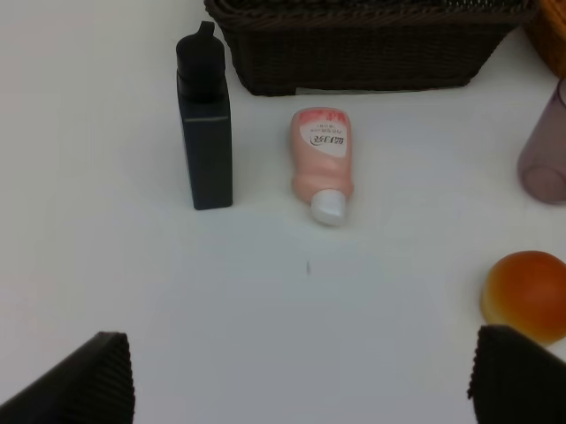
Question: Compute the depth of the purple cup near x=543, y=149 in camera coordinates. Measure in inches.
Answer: 17.8 in

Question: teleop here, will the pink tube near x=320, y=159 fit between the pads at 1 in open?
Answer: no

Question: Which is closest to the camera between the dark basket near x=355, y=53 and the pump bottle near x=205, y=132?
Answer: the pump bottle

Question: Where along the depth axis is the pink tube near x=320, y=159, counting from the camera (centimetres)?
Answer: 44.7 cm

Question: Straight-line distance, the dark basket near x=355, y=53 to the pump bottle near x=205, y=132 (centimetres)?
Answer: 18.9 cm

